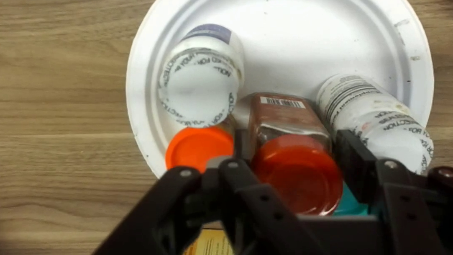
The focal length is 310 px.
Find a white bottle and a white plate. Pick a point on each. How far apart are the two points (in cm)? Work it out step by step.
White bottle: at (201, 77), depth ≈ 14.7 cm
White plate: at (321, 17), depth ≈ 21.5 cm
Gap in the image plane ≈ 9.0 cm
Depth gap = 21.5 − 14.7 = 6.8 cm
Total distance = √(gap in the image plane² + depth gap²) = √(9.0² + 6.8²) = 11.3 cm
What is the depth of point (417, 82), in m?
0.215
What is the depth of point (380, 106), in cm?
16.9
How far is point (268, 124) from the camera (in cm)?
17.0
